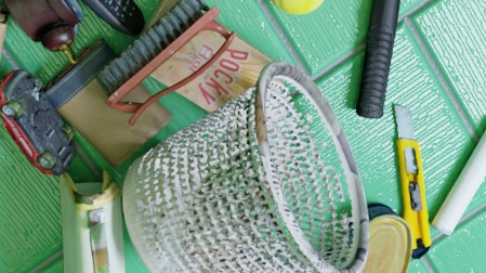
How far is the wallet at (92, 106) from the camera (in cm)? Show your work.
Opposite edges: (69, 64), (144, 146)
Actual size across the view ≈ 11.6 cm
Size in pixels = √((144 - 69)² + (146 - 64)²) = 111 px
Focal length ≈ 990 px
Distance from the camera = focal length × actual size / size in pixels = 990 × 11.6 / 111 = 103.5 cm
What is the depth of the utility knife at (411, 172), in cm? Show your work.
Opposite edges: (399, 104), (420, 257)
Actual size across the view ≈ 17.8 cm
Size in pixels = √((420 - 399)² + (257 - 104)²) = 154 px
Distance from the camera = focal length × actual size / size in pixels = 990 × 17.8 / 154 = 114.4 cm
